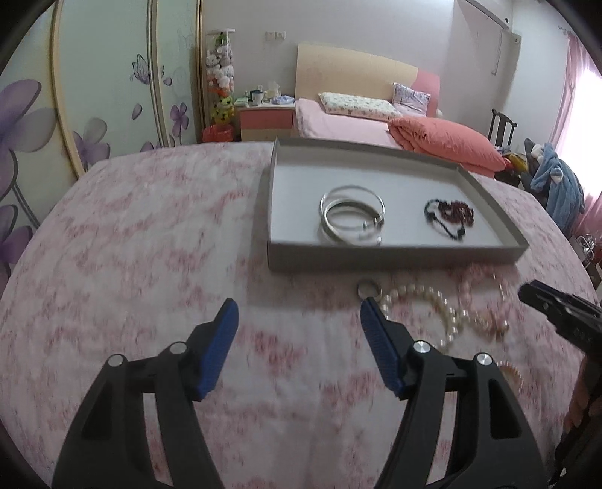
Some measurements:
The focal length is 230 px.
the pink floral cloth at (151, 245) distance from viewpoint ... 19.2 cm
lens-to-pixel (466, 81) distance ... 159.2 cm
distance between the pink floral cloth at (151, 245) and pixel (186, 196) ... 8.2 cm
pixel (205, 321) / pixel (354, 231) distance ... 15.7 cm
